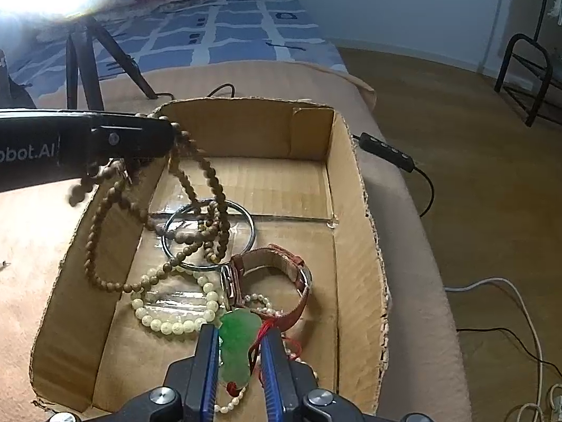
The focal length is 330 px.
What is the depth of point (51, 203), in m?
0.308
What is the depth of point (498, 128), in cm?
93.1
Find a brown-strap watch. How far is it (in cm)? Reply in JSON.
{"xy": [274, 257], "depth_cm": 22.3}
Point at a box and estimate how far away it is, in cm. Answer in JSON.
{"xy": [283, 159], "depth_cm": 30.1}
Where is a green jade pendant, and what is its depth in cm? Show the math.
Pixel: (239, 326)
Edge pixels: (227, 383), (244, 308)
Apparent size = √((244 - 227)² + (383 - 308)²) = 77 px
Actual size ≈ 3.1 cm
Depth = focal length · actual size / apparent size = 330 · 3.1 / 77 = 13.3 cm
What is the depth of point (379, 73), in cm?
117.7
